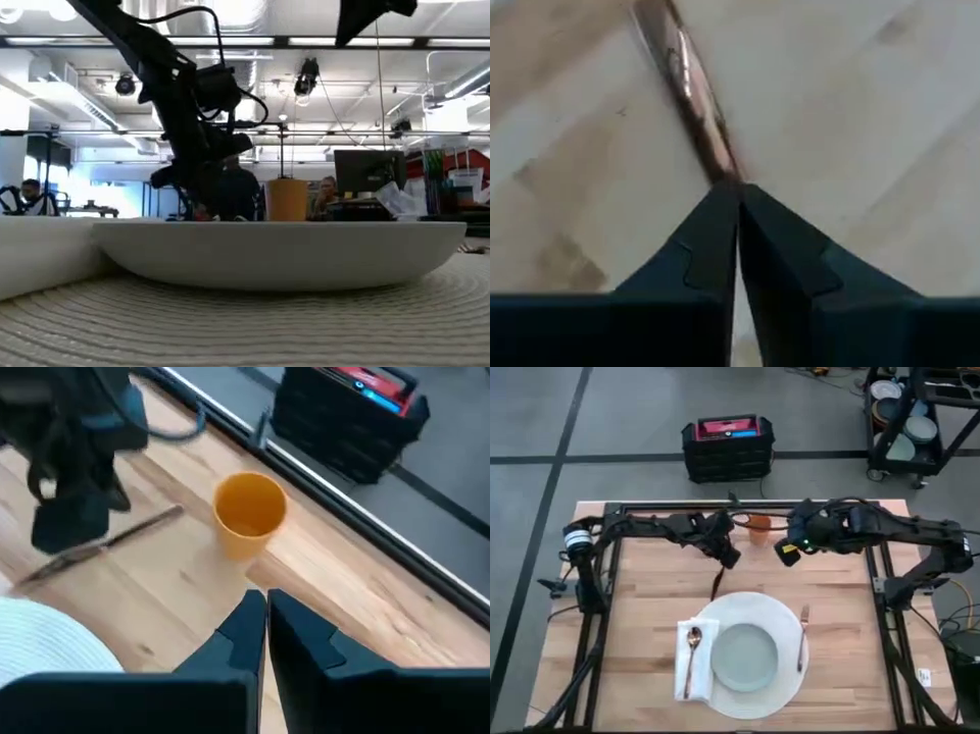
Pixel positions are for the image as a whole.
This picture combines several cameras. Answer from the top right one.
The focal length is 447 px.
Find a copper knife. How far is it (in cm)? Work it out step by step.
Pixel: (691, 98)
Edge pixels: (673, 96), (708, 79)
Span in the image = sqrt((708 - 673)^2 + (96 - 79)^2) = 39 px
Real span: about 1.3 cm
Depth = focal length * real span / span in the image = 447 * 1.3 / 39 = 14.9 cm
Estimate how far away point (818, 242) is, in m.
0.07
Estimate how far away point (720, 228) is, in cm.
7.9
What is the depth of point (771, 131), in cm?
15.9
